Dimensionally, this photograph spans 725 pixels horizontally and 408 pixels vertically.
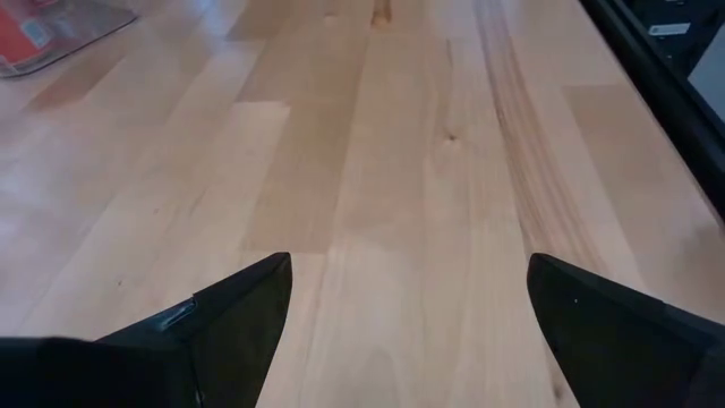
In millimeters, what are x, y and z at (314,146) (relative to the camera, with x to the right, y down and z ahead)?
(-33, -39, 234)

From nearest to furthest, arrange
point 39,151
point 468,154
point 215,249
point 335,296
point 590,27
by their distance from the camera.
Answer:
point 335,296 → point 215,249 → point 468,154 → point 39,151 → point 590,27

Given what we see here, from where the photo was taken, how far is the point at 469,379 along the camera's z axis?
0.458 feet

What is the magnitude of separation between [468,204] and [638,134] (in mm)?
116

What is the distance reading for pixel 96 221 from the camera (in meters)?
0.211

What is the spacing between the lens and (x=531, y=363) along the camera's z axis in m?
0.141

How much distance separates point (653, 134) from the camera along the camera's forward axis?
0.697ft

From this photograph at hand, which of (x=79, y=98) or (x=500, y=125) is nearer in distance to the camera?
(x=500, y=125)

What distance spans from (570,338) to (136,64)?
39.2cm

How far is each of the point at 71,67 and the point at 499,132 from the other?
385 mm

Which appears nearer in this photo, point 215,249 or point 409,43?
point 215,249

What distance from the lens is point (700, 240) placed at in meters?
0.166

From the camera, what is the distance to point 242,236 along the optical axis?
19.4cm

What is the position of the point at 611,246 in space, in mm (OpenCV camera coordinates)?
(114, 18, 169)

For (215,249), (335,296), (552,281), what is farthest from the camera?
(215,249)

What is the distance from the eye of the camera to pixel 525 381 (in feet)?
0.450

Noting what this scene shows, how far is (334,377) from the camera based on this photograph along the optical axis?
5.69 inches

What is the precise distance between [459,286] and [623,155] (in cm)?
12.7

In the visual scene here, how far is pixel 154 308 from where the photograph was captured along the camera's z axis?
17.1 centimetres

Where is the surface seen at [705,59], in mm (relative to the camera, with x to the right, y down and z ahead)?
(458, -200, 491)

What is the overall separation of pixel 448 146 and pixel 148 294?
18.0 cm

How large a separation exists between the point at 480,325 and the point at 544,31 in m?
0.265

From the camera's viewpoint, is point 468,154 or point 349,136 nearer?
point 468,154
